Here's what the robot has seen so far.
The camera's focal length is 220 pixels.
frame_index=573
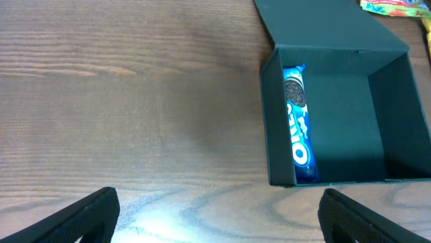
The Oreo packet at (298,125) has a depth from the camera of 309mm.
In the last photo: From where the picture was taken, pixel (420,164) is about 296mm away.
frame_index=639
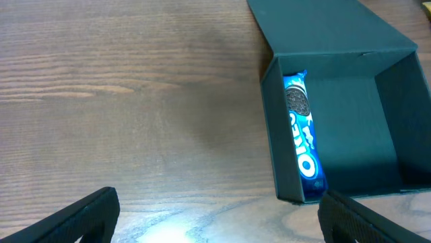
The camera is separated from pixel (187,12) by 381mm.
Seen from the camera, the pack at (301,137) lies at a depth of 295mm.
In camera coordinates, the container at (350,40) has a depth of 296mm.
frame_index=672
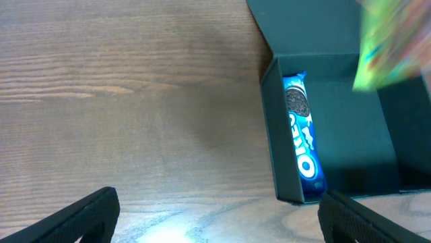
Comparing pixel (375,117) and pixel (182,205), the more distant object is pixel (375,117).
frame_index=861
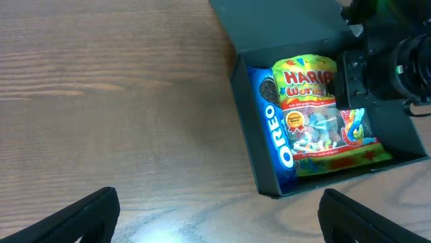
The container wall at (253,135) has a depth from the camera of 300mm.
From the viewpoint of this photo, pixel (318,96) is 319mm away.
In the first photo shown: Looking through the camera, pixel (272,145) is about 315mm away.
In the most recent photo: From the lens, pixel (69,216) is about 67mm away.
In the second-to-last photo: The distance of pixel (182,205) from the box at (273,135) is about 162mm.
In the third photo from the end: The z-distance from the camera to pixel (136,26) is 369mm.
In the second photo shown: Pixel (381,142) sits 340mm from the camera.
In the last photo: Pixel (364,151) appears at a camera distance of 317mm.
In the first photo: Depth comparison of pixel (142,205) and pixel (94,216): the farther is pixel (142,205).
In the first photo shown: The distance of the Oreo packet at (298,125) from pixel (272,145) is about 45mm.
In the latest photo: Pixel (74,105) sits 323mm from the camera.
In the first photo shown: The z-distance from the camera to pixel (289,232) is 312mm.
